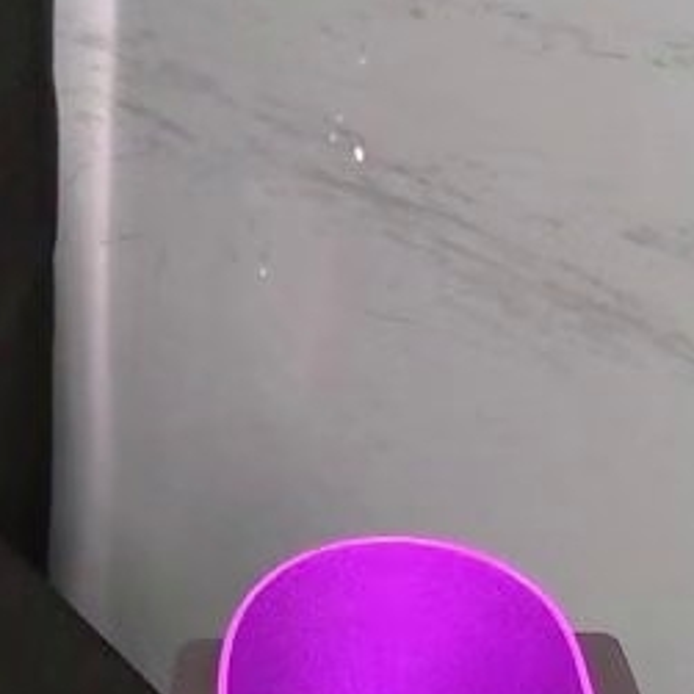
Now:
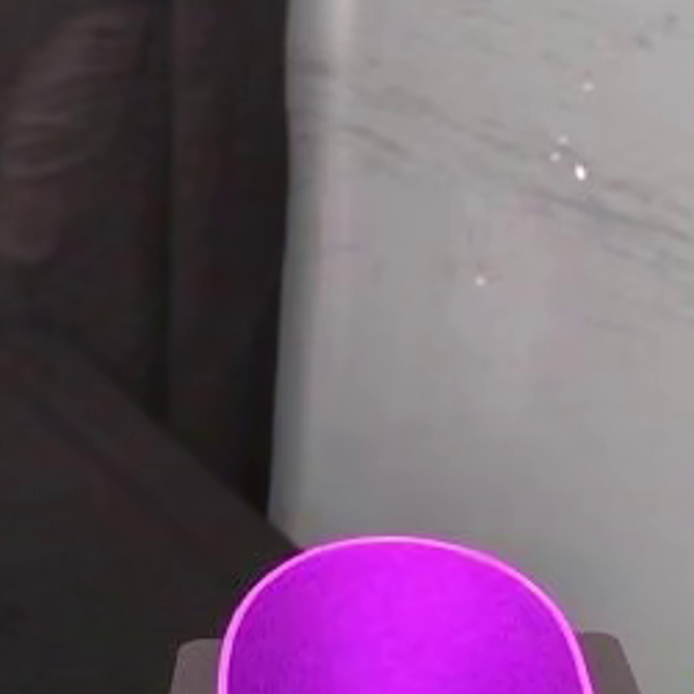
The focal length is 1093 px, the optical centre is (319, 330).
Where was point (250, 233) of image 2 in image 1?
[15, 220]
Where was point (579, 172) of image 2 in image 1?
[357, 154]
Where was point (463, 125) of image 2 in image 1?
[240, 103]
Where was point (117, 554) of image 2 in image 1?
out of view
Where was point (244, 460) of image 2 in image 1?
[21, 466]
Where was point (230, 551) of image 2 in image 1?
out of view
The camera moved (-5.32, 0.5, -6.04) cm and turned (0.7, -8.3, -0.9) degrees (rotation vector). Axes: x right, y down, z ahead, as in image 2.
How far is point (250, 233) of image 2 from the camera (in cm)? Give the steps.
Same point in image 1: (15, 220)
Lens distortion: small
Corrected for the turn = (15, 220) rotated by (-0.7, 8.3, 0.9) degrees = (182, 233)
Parallax in x = 182 - 250 = -68 px
Pixels from centre = 182 - 319 = -137 px
Depth = (focal length × move right - pixels from centre × move ahead) / parallax = (1093 × (-5.32) - (-137) × (-6.04)) / (-68) = (-5814.76 - 827.48) / (-68) = -6642.24 / (-68) = 97.7 cm
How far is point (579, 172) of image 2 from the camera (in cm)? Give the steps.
Same point in image 1: (357, 154)
Lens distortion: small
Corrected for the turn = (357, 154) rotated by (-0.7, 8.3, 0.9) degrees = (520, 167)
Parallax in x = 520 - 579 = -59 px
Pixels from centre = 520 - 319 = 201 px
Depth = (focal length × move right - pixels from centre × move ahead) / parallax = (1093 × (-5.32) - 201 × (-6.04)) / (-59) = (-5814.76 - (-1214.04)) / (-59) = -4600.72 / (-59) = 78.0 cm
